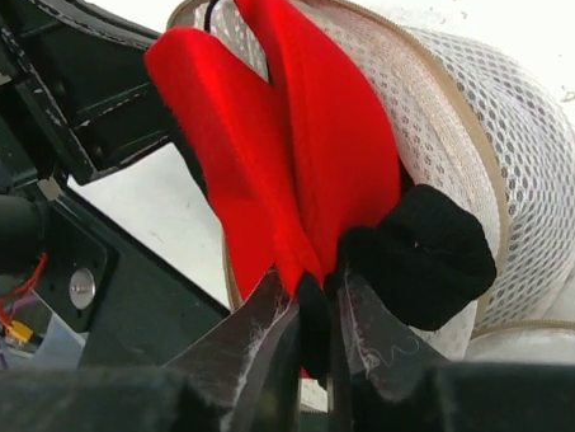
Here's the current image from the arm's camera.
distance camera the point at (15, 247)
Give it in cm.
The point at (15, 247) sits about 42.5cm away.
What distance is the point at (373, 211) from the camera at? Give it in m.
It's about 0.146m away.
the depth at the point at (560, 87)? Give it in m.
Somewhere near 0.231m.
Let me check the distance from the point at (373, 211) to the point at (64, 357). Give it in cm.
I get 36.4cm.
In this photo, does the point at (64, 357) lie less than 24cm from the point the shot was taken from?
No.
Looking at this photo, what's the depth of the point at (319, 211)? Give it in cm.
Approximately 12.7cm.
